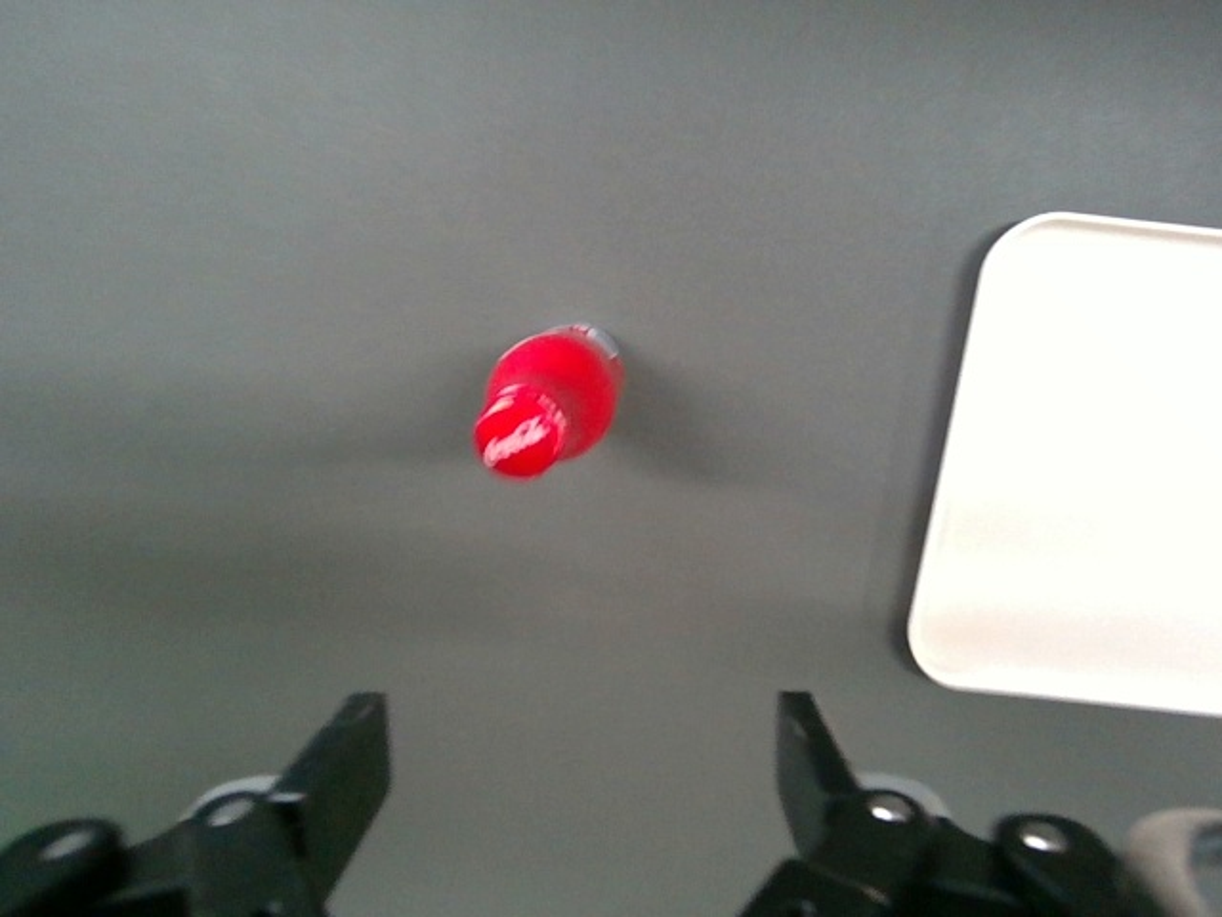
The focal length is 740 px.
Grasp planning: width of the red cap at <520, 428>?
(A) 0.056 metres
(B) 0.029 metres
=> (B) 0.029 metres
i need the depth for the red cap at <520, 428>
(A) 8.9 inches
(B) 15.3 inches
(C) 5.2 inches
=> (A) 8.9 inches
